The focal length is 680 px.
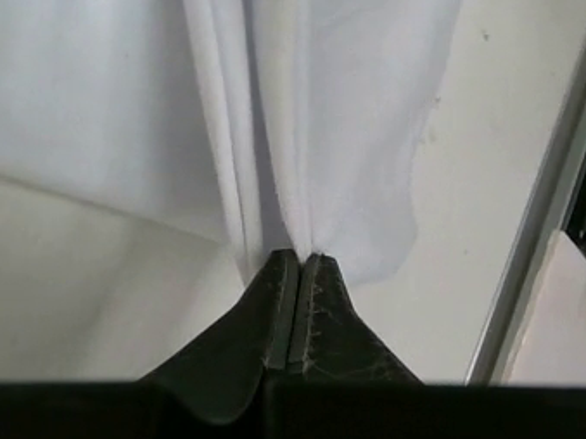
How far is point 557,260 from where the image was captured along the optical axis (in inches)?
15.84

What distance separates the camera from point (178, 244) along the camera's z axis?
0.228 metres

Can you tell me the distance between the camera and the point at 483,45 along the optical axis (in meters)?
0.331

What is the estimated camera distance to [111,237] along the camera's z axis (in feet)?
0.693

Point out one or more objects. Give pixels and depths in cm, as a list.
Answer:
- clothing [49, 31]: 18.4 cm

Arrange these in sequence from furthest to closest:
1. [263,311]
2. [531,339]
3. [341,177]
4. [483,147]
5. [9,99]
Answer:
[531,339]
[483,147]
[341,177]
[9,99]
[263,311]

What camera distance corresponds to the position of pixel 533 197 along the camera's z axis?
0.384 m

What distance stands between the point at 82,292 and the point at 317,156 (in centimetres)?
8.1

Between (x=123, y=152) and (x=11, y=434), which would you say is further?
(x=123, y=152)

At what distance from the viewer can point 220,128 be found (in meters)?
0.168

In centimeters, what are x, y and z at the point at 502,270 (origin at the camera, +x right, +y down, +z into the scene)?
(11.6, 2.8, 37.1)

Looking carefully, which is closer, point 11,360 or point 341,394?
point 341,394

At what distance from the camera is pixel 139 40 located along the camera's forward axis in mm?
200

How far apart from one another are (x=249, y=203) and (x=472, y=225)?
21.0cm

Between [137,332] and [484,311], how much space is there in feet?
0.691

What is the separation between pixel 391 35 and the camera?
229 millimetres

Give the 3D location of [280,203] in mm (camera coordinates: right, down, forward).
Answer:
(-3, -4, 160)

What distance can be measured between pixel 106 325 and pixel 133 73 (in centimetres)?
7.8
